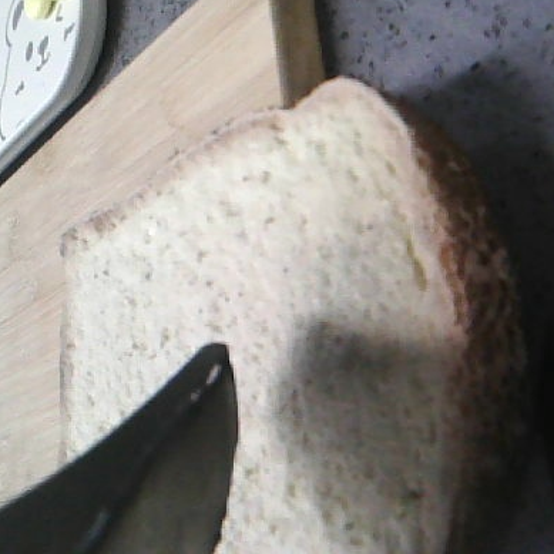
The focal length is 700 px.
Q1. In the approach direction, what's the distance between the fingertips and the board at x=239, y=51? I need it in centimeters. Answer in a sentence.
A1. The remaining forward travel before the fingers are even with the board at x=239, y=51 is 10 centimeters.

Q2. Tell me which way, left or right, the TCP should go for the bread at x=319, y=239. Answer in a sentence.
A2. Compared with the jaws, the bread at x=319, y=239 is off to the left.

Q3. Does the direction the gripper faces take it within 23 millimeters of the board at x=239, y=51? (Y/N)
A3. N.

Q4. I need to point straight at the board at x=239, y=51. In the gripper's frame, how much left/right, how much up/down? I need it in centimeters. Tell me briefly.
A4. The gripper should go 4 centimeters left and 4 centimeters up.

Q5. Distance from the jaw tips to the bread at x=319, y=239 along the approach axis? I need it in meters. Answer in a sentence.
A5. In the pointing direction, the distance still to close between the jaws and the bread at x=319, y=239 is 0.02 meters.

